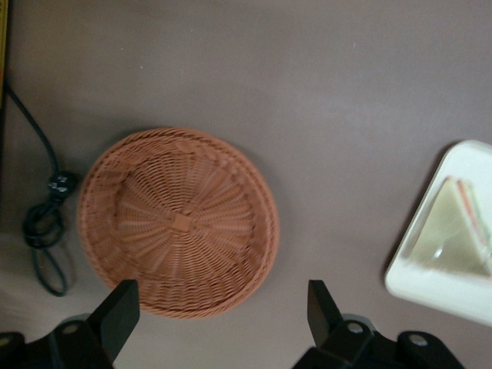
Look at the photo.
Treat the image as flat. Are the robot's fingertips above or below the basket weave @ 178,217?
Below

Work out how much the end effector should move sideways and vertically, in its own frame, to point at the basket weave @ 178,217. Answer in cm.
Left 9.4 cm, down 4.2 cm

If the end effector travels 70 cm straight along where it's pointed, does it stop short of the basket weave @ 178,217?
Nope

